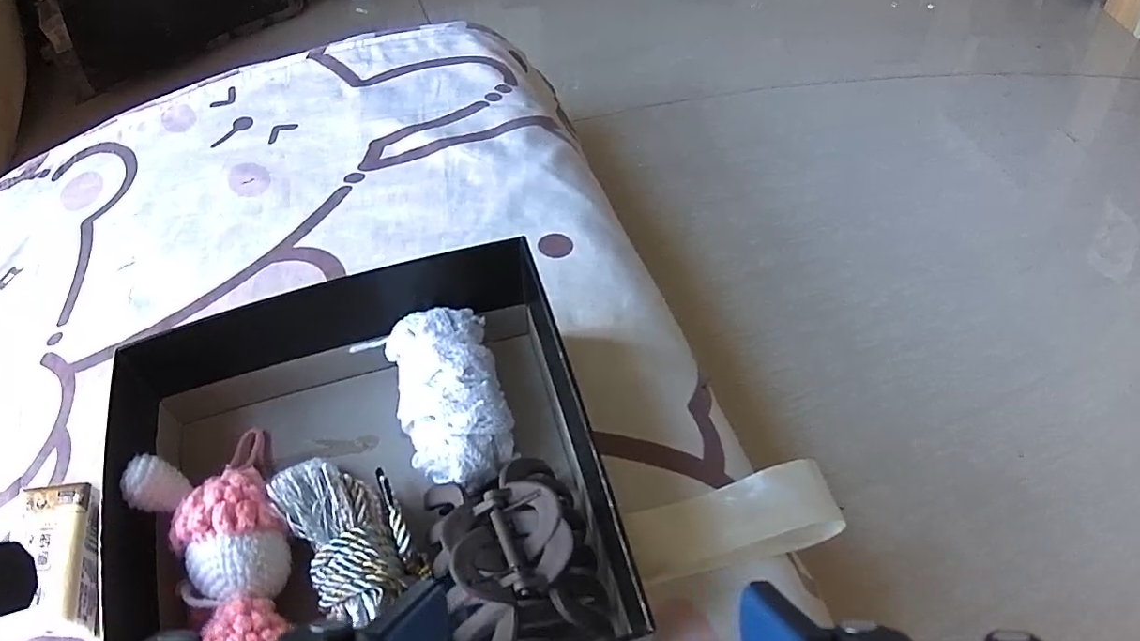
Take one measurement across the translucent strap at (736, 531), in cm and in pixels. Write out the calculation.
Physical span: about 3.4 cm
Endpoints: (722, 487), (746, 560)
Apparent span = sqrt((746 - 722)^2 + (560 - 487)^2) = 77 px
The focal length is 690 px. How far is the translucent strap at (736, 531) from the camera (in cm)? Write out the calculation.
Distance = focal length * physical span / apparent span = 690 * 3.4 / 77 = 30.5 cm
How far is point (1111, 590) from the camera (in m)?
0.444
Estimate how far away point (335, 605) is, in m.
0.245
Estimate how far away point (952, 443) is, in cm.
51.9
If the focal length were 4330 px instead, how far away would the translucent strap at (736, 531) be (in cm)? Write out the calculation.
Distance = focal length * physical span / apparent span = 4330 * 3.4 / 77 = 191.2 cm
